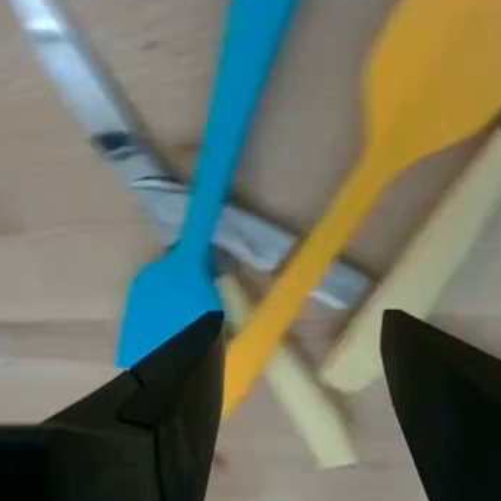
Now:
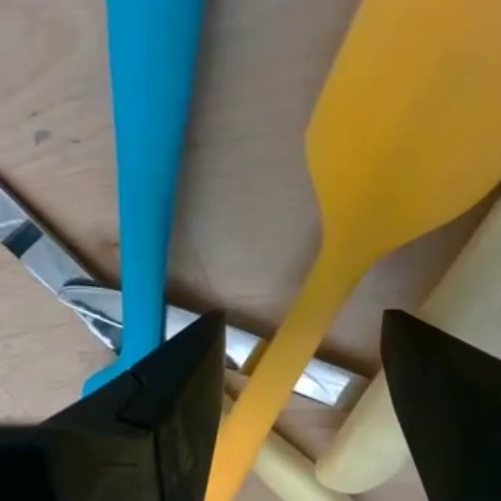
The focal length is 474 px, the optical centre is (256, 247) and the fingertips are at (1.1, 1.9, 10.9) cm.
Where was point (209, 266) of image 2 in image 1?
[261, 168]
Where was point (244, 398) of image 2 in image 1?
[266, 303]
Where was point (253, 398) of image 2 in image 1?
[273, 304]
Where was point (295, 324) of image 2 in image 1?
[322, 238]
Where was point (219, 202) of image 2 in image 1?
[283, 112]
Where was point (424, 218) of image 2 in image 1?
[443, 134]
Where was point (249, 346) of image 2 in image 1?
[282, 245]
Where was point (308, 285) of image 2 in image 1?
[340, 196]
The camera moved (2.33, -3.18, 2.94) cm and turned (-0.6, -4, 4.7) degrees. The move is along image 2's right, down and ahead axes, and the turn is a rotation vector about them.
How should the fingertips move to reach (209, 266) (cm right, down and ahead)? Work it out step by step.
Match in image 1: (261, 168)
Lens distortion: small
Corrected for the turn = (261, 168) rotated by (0.6, 4, -4.7) degrees = (287, 161)
Shift in y = 161 - 266 = -105 px
Pixels from centre = 161 - 247 = -86 px
Depth = (focal length * move down - pixels from centre * move ahead) / shift = (474 * (-3.18) - (-86) * 2.94) / (-105) = (-1507.32 - (-252.84)) / (-105) = -1254.48 / (-105) = 11.9 cm
Right of the camera = (x - centre x) * depth / focal length = (209 - 256) * 11.9 / 474 = -1.2 cm
Down from the camera = (y - centre y) * depth / focal length = (266 - 247) * 11.9 / 474 = 0.5 cm
Offset = (right, down, depth) - fingertips = (-1.2, 0.5, 11.9) - (1.1, 1.9, 10.9) = (-2.3, -1.4, 1.0) cm
Between the fingers? maybe
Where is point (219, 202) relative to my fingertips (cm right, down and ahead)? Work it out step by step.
Match in image 1: (283, 112)
Lens distortion: small
Corrected for the turn = (283, 112) rotated by (0.6, 4, -4.7) degrees = (305, 103)
Shift in y = 103 - 202 = -99 px
Pixels from centre = 103 - 247 = -144 px
Depth = (focal length * move down - pixels from centre * move ahead) / shift = (474 * (-3.18) - (-144) * 2.94) / (-99) = (-1507.32 - (-423.36)) / (-99) = -1083.96 / (-99) = 10.9 cm
Right of the camera = (x - centre x) * depth / focal length = (219 - 256) * 10.9 / 474 = -0.9 cm
Down from the camera = (y - centre y) * depth / focal length = (202 - 247) * 10.9 / 474 = -1.0 cm
Offset = (right, down, depth) - fingertips = (-0.9, -1.0, 10.9) - (1.1, 1.9, 10.9) = (-2.0, -2.9, 0.0) cm
Between the fingers? no
